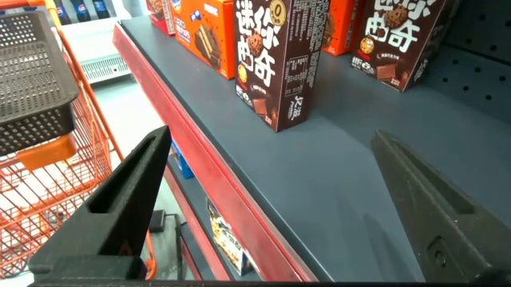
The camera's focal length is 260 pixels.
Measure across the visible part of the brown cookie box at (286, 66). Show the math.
Actual span ≈ 10.1 cm
Edges: (235, 66), (317, 66)
Apparent span = 317 − 235 = 82 px
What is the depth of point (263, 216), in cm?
22.2
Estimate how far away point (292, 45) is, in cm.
24.9
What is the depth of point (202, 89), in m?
0.363
